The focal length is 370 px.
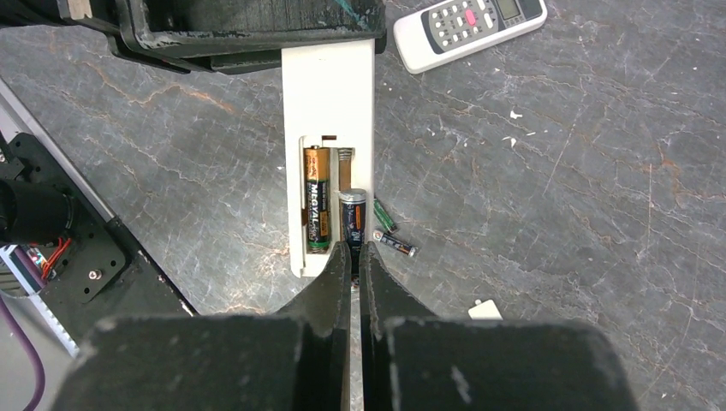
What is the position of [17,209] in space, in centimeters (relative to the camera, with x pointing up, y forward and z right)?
(-0.2, 33.0, -30.9)

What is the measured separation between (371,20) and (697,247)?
0.34 meters

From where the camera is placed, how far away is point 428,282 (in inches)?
13.25

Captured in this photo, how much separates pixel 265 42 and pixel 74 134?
1.302ft

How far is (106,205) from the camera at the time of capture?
1.283ft

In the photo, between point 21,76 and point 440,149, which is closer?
point 440,149

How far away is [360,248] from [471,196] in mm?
226

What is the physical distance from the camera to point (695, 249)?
0.31m

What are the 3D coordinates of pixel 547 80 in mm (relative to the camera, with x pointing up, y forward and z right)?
(115, 337, 171)

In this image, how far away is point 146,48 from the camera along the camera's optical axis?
121 mm

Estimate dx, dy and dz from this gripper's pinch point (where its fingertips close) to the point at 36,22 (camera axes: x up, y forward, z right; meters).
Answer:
(0.093, 0.003, -0.133)

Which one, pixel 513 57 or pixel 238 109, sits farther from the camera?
pixel 238 109

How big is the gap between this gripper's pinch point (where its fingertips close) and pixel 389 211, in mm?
200

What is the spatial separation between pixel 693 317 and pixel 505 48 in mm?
281

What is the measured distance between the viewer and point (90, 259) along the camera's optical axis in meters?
0.38

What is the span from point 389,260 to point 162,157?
0.851 ft

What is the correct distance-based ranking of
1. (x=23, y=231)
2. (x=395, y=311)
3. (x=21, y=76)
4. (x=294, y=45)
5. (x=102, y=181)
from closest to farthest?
(x=395, y=311)
(x=294, y=45)
(x=23, y=231)
(x=102, y=181)
(x=21, y=76)

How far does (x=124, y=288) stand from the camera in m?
0.38

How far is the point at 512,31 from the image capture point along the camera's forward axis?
33.0 cm

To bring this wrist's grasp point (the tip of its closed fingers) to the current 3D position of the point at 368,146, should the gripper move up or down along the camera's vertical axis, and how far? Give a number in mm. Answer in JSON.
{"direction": "up", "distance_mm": 40}

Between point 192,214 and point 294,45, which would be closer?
point 294,45

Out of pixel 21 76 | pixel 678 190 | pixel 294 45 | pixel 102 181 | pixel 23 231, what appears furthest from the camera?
pixel 21 76

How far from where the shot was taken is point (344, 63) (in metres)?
0.14

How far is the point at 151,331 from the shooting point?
3.4 cm

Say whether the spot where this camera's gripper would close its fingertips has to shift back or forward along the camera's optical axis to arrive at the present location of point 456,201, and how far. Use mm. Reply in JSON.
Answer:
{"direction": "forward", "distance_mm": 190}

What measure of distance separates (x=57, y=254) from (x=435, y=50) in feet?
1.40

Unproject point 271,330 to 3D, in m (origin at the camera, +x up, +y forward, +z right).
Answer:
(-0.011, 0.034, -0.008)
